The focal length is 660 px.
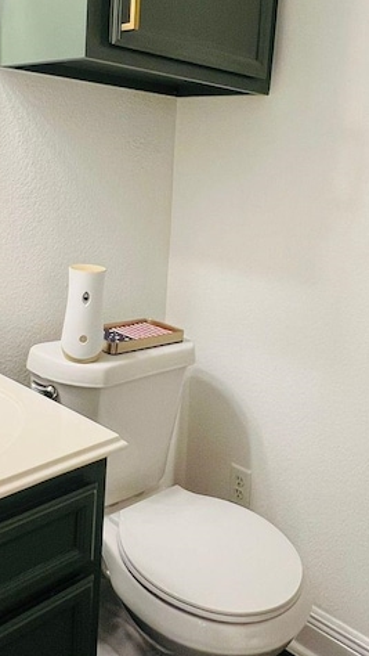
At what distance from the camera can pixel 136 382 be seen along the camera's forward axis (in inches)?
61.6

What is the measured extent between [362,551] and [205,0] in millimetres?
1326

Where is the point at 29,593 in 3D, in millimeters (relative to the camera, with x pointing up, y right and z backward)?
(-387, -233, -1023)

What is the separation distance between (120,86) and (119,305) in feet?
1.93

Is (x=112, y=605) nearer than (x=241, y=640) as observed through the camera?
No

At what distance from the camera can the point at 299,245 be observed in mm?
1648

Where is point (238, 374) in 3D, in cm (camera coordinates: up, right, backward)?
(-12, 14, -185)

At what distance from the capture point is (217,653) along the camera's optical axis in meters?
1.27

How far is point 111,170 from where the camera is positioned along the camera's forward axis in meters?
1.68

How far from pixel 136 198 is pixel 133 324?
0.35 metres

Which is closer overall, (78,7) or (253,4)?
(78,7)

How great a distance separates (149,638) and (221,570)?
0.20 m

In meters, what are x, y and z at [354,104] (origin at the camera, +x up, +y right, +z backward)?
(0.52, 0.39, -1.48)

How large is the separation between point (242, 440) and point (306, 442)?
21cm

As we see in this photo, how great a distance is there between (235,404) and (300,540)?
0.38 meters

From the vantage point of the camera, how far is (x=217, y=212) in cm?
180

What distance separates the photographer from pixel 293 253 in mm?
1662

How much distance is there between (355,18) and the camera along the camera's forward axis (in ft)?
4.73

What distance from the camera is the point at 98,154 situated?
5.38ft

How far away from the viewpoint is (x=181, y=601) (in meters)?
1.29

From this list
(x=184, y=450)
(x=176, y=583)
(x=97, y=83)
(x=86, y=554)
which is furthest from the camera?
(x=184, y=450)

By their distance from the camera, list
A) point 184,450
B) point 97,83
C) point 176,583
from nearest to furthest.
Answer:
point 176,583, point 97,83, point 184,450
